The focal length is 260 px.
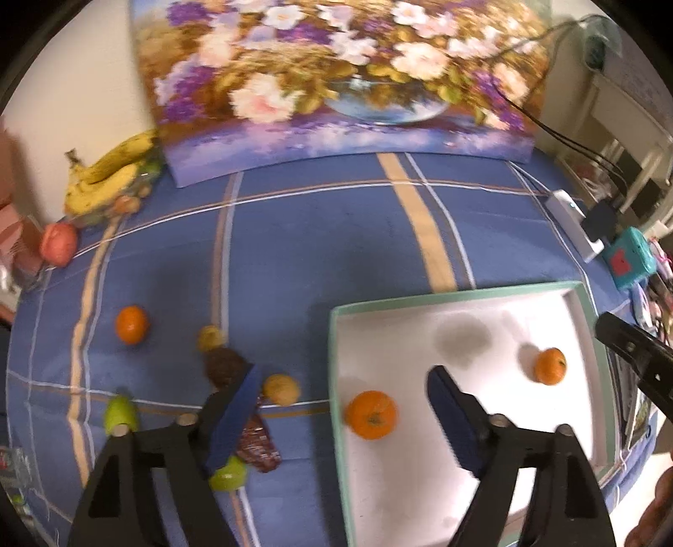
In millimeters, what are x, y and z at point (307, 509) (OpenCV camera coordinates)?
(-26, 166, 148)

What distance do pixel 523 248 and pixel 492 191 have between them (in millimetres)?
97

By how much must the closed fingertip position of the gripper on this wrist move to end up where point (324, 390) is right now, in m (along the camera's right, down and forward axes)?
(-0.012, 0.039, 0.061)

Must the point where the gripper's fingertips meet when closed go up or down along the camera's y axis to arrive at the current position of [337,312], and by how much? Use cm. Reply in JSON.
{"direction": "up", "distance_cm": 2.3}

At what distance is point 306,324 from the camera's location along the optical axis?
0.701 feet

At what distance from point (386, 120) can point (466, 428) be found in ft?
1.136

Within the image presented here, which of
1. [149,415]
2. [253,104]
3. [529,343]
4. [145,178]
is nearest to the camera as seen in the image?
[149,415]

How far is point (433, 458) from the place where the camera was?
0.164m

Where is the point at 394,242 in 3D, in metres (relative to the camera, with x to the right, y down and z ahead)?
(0.053, -0.052, 0.245)

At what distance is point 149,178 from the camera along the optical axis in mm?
283

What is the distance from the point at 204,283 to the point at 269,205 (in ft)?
0.372

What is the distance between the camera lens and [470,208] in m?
0.271

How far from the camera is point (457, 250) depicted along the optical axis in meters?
0.242

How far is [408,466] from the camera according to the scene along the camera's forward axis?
0.533 ft

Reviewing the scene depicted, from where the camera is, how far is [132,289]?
0.749 feet

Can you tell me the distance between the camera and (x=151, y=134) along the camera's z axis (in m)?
0.236

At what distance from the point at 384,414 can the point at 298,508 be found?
0.107 metres

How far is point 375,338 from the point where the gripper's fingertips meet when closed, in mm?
82

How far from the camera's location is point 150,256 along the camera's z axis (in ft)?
0.807

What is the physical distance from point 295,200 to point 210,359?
0.627 feet

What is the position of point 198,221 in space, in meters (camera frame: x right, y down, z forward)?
(-0.170, -0.090, 0.266)

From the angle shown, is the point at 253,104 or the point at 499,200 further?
the point at 499,200

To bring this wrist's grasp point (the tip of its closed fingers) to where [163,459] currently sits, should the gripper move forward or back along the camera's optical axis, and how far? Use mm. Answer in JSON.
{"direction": "back", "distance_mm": 77}

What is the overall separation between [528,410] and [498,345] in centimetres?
7.2

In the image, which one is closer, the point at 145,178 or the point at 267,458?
the point at 267,458

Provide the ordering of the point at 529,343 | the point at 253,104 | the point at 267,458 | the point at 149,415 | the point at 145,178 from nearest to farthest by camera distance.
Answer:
the point at 267,458
the point at 149,415
the point at 529,343
the point at 253,104
the point at 145,178
